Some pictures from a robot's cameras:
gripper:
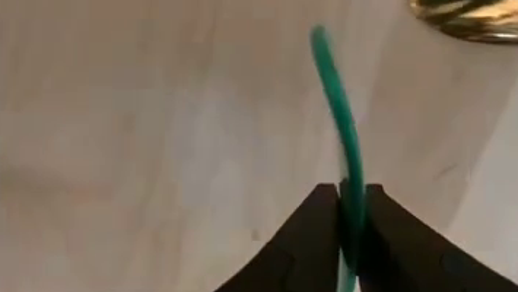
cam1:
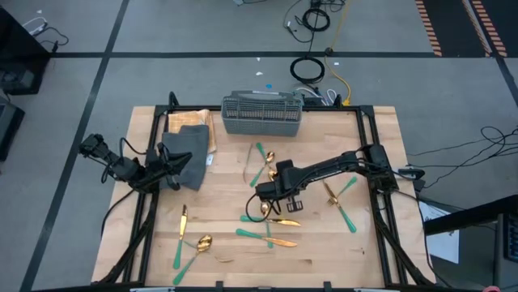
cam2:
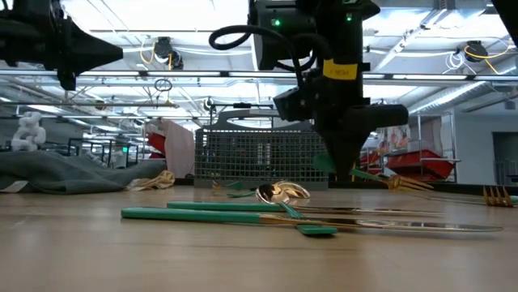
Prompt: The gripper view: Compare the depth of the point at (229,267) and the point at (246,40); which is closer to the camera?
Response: The point at (246,40) is closest.

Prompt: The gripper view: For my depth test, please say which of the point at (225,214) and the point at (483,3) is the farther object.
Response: It would be the point at (225,214).

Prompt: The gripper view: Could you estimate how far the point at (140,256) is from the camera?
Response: I'd estimate 14.5 cm.

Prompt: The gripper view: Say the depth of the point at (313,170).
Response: 14.2 cm.

